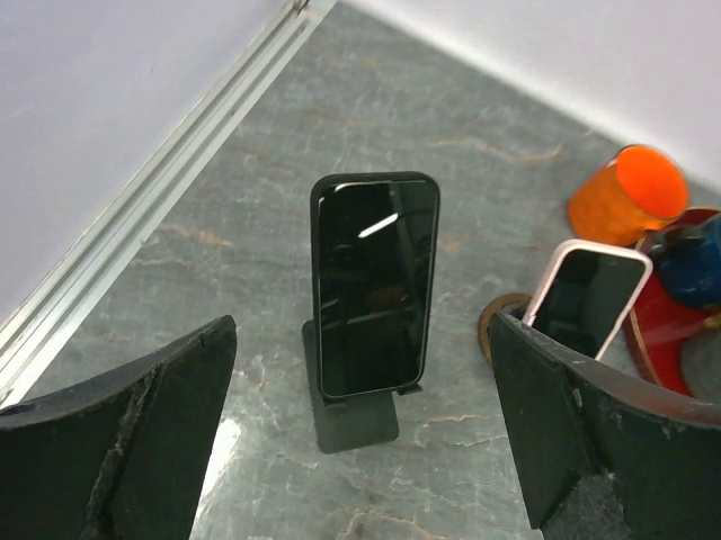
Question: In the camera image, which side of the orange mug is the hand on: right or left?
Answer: left

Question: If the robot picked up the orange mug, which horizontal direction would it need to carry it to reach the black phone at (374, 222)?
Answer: left

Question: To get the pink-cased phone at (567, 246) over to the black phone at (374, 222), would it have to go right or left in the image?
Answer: left

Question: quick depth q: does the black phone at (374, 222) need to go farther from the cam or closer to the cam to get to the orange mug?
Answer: farther

